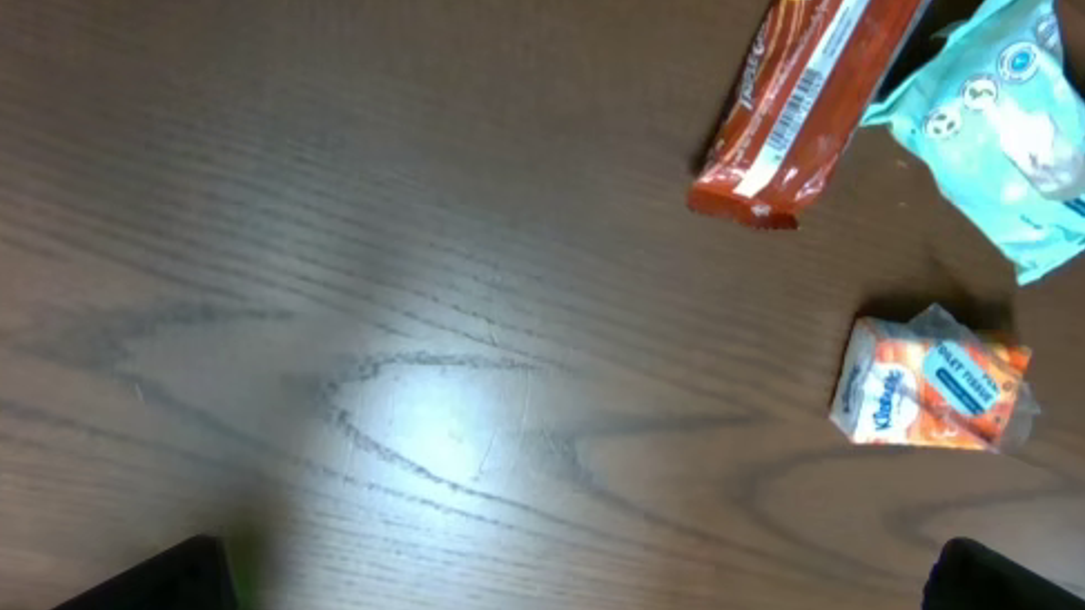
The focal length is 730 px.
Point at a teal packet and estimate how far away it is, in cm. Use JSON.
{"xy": [1046, 172], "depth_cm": 26.9}
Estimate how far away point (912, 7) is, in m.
0.252
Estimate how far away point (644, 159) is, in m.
0.291
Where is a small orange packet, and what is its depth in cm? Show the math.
Pixel: (932, 390)
Opposite edges: (842, 372), (1022, 381)
Size in pixels = √((1022 - 842)² + (381 - 372)²) = 180 px
Actual size ≈ 7.7 cm
Distance = focal length × actual size / size in pixels = 730 × 7.7 / 180 = 31.2 cm
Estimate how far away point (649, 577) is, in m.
0.378
